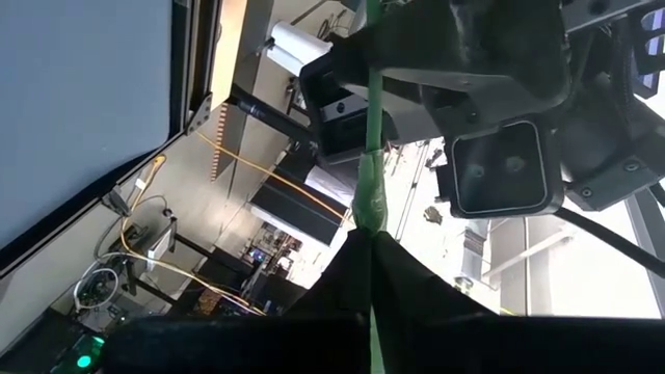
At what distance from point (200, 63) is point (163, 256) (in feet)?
10.15

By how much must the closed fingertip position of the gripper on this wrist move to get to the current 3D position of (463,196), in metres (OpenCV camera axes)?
(0.059, -0.014, 0.073)

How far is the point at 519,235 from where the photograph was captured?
4.09 metres

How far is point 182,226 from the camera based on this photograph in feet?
11.62

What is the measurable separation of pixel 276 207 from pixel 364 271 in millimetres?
5701

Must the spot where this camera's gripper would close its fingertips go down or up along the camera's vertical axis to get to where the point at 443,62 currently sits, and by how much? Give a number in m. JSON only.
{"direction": "up", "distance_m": 0.058}

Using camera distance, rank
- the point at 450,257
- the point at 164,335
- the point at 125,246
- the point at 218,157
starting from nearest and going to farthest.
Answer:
the point at 164,335 → the point at 125,246 → the point at 218,157 → the point at 450,257

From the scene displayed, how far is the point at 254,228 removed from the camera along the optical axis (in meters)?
5.56

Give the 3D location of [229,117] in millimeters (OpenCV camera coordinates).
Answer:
(-1012, -668, 3117)

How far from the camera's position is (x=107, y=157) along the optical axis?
0.42 metres

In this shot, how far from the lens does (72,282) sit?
85.86 inches

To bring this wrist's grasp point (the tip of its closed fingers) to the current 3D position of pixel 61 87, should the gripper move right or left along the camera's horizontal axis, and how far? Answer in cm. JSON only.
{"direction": "left", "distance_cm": 26.6}

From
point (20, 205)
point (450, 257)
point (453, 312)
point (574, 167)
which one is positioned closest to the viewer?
point (453, 312)

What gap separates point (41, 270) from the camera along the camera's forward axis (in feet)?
6.02

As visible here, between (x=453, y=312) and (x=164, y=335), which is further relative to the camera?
(x=453, y=312)

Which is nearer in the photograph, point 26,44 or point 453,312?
point 453,312

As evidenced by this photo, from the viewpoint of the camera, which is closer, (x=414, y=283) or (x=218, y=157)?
(x=414, y=283)

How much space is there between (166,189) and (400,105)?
2952mm

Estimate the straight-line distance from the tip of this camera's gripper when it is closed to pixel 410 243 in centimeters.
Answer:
473.3

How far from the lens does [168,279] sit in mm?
3108

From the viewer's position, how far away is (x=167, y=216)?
118.16 inches

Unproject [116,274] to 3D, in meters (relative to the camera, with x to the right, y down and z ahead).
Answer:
(-1.678, 0.649, 2.518)

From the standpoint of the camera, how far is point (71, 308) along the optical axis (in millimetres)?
2288

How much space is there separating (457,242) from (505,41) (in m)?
4.78

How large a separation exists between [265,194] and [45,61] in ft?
18.19

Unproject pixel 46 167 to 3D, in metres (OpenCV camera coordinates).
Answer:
(-0.302, -0.022, 0.342)

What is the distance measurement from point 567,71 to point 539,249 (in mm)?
4167
